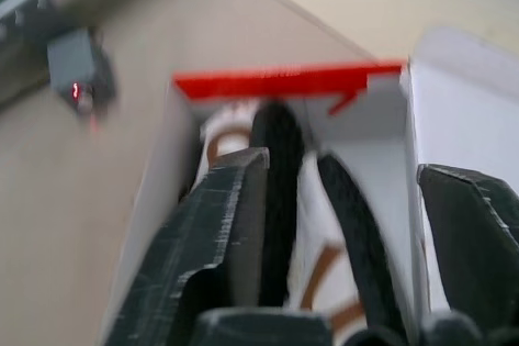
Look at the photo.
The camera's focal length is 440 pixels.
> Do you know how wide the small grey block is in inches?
2.0 inches
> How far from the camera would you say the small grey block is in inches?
13.7 inches
